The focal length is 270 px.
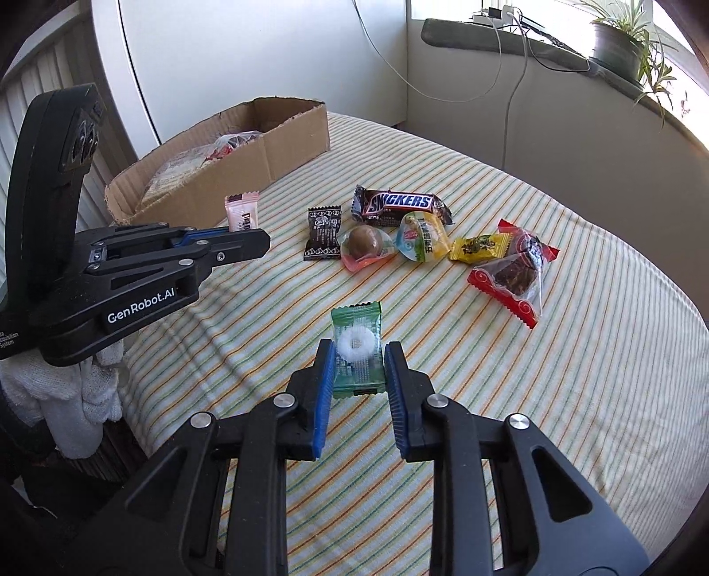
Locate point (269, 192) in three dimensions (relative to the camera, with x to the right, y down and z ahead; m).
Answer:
(-0.090, -0.089, 0.261)

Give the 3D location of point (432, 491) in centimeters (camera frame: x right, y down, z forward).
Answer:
(3.8, 10.6, 10.3)

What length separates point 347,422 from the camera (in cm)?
12.9

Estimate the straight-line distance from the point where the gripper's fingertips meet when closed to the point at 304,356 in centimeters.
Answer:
4.1

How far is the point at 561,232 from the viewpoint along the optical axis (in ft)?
0.673

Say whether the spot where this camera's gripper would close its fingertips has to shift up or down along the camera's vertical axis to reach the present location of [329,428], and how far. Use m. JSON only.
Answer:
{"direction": "down", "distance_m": 0.041}

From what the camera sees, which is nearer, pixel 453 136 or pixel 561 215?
pixel 561 215

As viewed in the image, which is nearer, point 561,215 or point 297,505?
point 297,505

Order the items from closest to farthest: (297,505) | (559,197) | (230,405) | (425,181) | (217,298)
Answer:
(297,505)
(230,405)
(217,298)
(425,181)
(559,197)

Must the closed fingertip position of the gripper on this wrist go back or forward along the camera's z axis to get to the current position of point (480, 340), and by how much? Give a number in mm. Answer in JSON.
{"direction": "forward", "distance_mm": 25}

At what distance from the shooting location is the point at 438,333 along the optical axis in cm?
16.0

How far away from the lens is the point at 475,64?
1.392ft

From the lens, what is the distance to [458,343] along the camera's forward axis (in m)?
0.154

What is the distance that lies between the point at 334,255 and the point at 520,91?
562mm

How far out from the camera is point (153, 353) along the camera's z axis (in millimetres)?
155

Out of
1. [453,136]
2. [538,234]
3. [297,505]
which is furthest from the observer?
[453,136]

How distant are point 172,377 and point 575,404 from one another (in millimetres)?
263

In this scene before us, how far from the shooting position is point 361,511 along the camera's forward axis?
0.324 feet

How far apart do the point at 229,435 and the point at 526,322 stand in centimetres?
16.7

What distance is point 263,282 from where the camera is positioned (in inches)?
7.36

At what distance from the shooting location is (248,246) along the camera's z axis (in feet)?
0.483

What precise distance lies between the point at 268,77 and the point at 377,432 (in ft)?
1.659

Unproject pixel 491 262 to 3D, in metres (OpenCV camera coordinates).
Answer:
(0.088, -0.012, 0.164)

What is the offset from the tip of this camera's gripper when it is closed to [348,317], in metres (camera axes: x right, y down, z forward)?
(-0.005, -0.018, 0.000)

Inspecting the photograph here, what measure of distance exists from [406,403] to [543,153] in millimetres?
629

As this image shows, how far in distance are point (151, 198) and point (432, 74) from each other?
2.163ft

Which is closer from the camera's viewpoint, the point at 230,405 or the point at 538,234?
the point at 230,405
